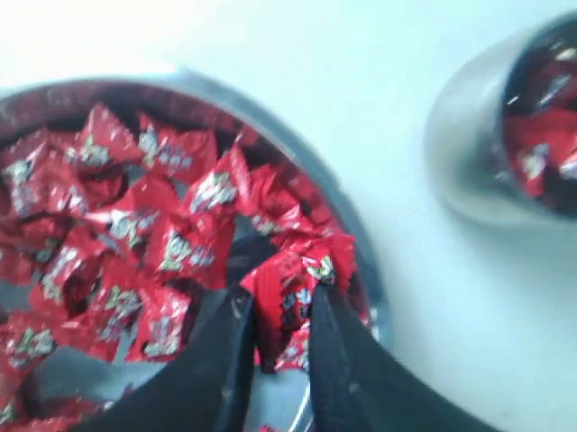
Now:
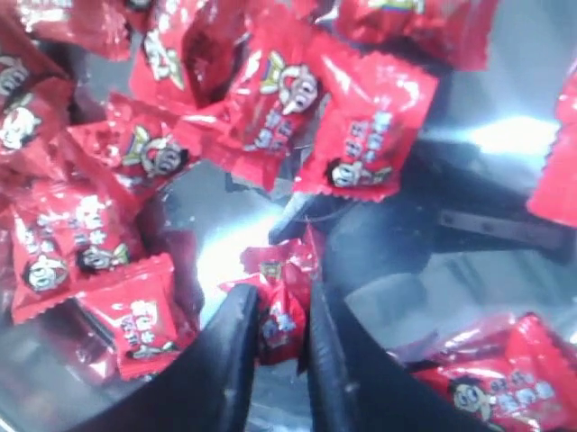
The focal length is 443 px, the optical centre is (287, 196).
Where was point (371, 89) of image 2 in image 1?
[162, 304]
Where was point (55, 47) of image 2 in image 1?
out of view
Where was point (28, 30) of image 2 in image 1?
out of view
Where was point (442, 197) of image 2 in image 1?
hidden
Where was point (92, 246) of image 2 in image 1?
out of view
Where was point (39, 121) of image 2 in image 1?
out of view
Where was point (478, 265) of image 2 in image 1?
hidden
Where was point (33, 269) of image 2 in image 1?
out of view
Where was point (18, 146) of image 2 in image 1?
out of view
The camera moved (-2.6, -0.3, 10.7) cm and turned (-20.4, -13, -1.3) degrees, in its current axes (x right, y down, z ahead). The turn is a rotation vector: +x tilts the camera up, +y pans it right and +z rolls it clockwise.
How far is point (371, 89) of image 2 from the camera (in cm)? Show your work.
In image 1: (162, 304)
Lens distortion: small
With the camera's turn undone = (162, 304) rotated by (20.4, 13, 1.3) degrees = (268, 141)
Shift in x = 268 - 371 = -103 px
Pixels from centre = 268 - 287 = -19 px
Depth = (focal length × move right - pixels from centre × move ahead) / shift = (443 × (-2.6) - (-19) × 10.7) / (-103) = (-1151.8 - (-203.3)) / (-103) = -948.5 / (-103) = 9.2 cm
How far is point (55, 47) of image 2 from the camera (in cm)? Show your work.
In image 1: out of view, so can't triangulate
Depth ≈ 12.1 cm
